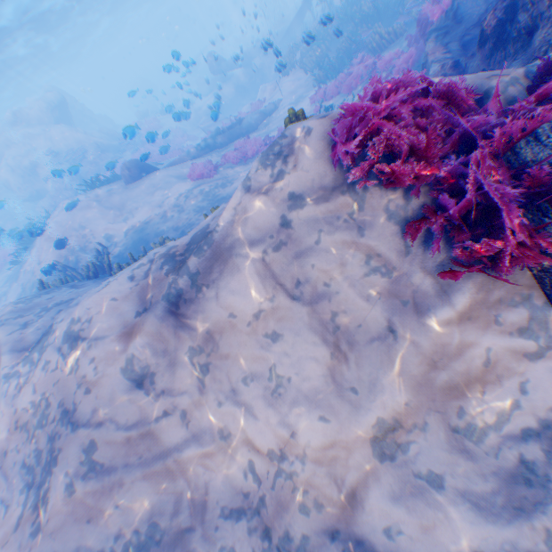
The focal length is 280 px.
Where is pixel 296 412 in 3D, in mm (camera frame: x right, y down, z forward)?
(236, 1562, 3273)

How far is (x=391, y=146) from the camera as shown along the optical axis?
2.97 m

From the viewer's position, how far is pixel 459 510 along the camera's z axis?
2.60 metres

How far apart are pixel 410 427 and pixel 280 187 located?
10.3 feet

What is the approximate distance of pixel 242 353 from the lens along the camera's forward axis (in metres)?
3.57

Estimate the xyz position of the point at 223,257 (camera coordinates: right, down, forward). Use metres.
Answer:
(-0.73, -0.25, 3.89)

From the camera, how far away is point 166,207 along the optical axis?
1231 cm

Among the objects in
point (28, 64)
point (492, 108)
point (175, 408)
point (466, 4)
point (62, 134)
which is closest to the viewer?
point (492, 108)

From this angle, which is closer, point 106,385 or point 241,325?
point 241,325

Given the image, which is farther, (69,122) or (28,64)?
(28,64)

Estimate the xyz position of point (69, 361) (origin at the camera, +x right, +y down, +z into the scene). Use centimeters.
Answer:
(-313, 129, 427)

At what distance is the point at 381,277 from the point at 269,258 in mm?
1381

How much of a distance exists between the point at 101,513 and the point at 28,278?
51.3ft

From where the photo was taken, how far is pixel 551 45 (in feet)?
12.4

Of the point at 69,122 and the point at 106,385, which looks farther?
the point at 69,122

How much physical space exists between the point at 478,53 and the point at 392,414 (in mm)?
7008

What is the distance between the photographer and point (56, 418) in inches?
160

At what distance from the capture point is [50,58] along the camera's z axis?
36.2m

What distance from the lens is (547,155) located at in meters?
2.67

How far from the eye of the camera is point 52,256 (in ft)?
42.6

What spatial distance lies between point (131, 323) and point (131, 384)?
87 centimetres

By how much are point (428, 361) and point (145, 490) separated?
3.63m

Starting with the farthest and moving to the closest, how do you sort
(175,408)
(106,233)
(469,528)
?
(106,233) > (175,408) > (469,528)
